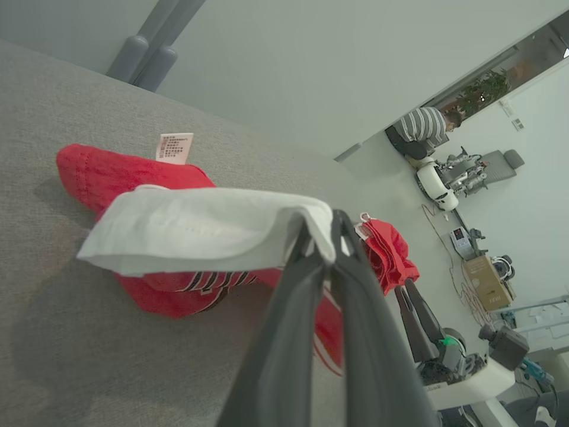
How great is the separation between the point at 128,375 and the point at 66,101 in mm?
223

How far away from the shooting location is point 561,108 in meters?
2.561

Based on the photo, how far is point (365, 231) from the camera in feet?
1.620

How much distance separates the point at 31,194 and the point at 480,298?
10.668 feet

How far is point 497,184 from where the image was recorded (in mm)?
2861

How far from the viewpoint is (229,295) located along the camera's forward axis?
0.943 ft

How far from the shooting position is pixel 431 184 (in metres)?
2.676

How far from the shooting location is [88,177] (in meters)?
0.215

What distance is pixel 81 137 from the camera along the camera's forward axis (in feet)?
0.819

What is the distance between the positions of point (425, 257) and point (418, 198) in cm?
75.7

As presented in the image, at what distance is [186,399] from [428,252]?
7.808 ft

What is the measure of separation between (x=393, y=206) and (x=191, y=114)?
2.081 metres

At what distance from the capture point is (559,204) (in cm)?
260.6

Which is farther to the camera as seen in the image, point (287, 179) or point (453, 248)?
point (453, 248)

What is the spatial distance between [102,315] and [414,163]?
3049mm

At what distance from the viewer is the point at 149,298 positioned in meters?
0.220

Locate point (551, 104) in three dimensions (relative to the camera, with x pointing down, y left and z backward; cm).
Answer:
(-114.2, -277.5, -260.9)

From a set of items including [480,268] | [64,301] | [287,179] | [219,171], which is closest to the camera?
[64,301]

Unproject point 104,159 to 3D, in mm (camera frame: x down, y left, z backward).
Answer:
(-40, 130, -221)

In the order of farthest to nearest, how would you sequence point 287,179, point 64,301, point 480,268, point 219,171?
1. point 480,268
2. point 287,179
3. point 219,171
4. point 64,301

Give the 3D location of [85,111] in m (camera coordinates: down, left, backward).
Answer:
(-0.089, 0.172, -0.263)

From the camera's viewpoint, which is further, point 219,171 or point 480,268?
point 480,268

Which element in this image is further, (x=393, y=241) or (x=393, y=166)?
(x=393, y=166)
